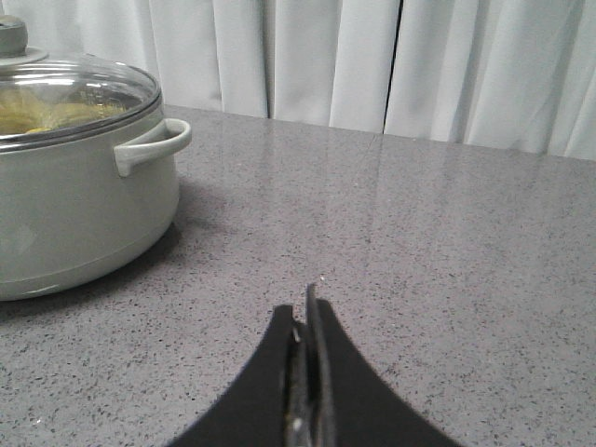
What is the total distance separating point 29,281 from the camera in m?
0.338

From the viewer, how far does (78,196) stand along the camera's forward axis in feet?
1.080

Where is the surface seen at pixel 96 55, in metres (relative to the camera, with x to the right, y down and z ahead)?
(-0.364, -0.288, 0.848)

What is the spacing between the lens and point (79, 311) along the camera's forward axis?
360mm

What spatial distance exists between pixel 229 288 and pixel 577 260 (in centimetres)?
33.4

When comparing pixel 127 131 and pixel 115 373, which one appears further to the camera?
pixel 127 131

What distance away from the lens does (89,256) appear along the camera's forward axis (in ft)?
1.165

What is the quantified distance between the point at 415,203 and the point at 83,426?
39.8cm

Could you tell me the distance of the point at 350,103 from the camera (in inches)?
29.11

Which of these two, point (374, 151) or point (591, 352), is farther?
point (374, 151)

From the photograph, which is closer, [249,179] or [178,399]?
[178,399]

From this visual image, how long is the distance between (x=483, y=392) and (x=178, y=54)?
27.63 inches

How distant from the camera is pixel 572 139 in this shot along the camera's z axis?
2.200ft

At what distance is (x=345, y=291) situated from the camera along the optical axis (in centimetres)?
39.3

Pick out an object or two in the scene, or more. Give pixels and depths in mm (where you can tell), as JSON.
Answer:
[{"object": "pot", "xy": [75, 214], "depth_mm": 334}, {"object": "glass lid", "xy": [85, 88]}]

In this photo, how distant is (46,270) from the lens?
0.339 metres

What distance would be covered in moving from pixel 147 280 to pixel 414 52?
1.649 ft

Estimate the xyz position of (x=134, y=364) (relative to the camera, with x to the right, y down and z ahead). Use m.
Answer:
(-0.110, 0.104, 0.317)
